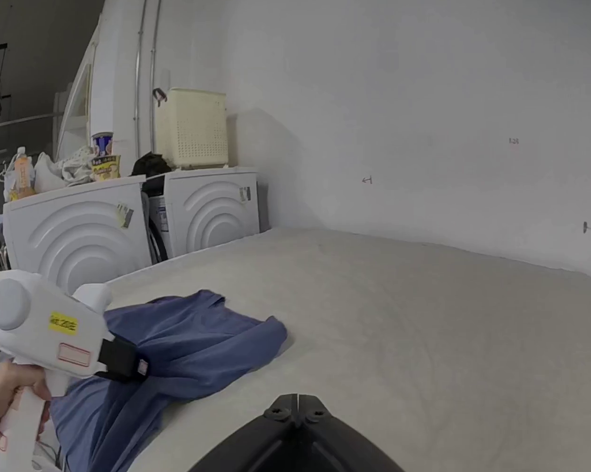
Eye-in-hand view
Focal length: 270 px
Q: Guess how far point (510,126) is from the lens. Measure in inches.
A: about 30.8 in
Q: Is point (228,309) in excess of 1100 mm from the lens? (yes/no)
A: no
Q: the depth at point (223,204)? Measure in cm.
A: about 130.4 cm
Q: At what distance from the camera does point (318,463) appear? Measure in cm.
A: about 6.3 cm
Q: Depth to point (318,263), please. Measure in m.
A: about 0.777 m
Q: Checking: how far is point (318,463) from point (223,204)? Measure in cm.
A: about 131.3 cm
